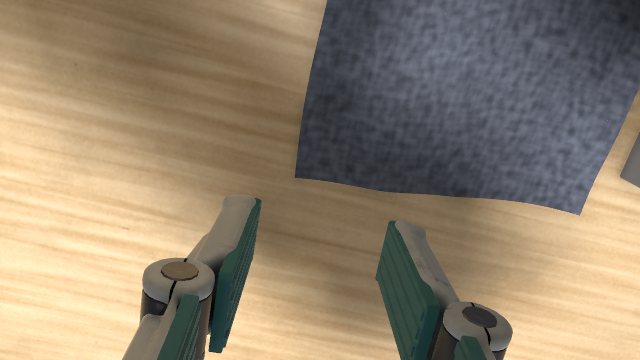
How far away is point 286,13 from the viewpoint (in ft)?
0.752

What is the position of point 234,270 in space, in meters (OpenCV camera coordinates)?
(-0.022, 0.023, 0.131)

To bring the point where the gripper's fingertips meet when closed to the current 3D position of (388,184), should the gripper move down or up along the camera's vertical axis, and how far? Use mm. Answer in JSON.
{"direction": "up", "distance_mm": 25}

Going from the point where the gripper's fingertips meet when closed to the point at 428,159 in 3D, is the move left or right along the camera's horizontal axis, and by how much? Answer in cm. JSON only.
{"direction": "right", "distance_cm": 5.3}

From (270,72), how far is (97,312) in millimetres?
161

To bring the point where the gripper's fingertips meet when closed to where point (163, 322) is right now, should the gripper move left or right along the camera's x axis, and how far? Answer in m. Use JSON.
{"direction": "left", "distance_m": 0.033}

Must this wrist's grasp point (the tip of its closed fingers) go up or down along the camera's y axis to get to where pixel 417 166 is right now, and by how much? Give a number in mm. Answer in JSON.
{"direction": "up", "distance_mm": 34}

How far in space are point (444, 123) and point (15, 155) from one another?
0.209 meters

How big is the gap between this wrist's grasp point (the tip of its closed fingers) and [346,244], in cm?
9.6

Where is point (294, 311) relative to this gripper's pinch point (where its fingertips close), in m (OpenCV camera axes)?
(-0.014, 0.044, 0.107)

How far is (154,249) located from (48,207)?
0.185 feet

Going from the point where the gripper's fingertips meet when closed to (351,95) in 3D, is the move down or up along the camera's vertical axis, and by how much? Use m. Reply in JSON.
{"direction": "up", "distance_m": 0.067}

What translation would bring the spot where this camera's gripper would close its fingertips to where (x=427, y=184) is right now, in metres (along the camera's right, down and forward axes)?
(0.054, -0.025, 0.084)

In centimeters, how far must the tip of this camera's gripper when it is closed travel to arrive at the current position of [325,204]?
8.9

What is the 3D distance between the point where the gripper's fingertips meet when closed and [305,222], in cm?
9.1

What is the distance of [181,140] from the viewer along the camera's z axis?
0.247m

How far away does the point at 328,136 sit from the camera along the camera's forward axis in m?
0.246

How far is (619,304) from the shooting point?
0.912 feet

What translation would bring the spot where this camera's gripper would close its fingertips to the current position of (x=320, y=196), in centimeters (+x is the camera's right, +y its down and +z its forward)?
(0.0, -1.9, 8.6)

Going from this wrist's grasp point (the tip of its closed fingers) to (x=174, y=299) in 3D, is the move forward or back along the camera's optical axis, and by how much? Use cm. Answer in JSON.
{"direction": "back", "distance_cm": 5.6}
